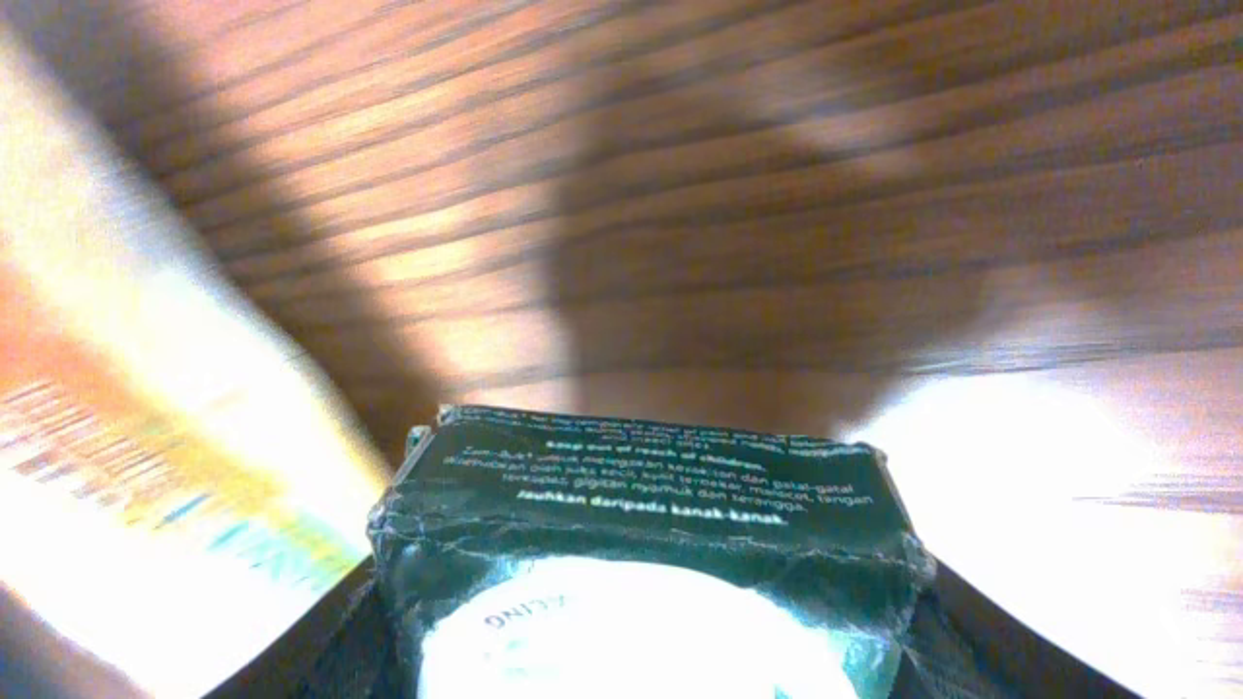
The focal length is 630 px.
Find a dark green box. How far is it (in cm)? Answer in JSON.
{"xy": [651, 525], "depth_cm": 6.4}
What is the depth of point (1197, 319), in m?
0.079
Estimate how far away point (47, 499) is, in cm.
10.8
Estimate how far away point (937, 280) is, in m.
0.088
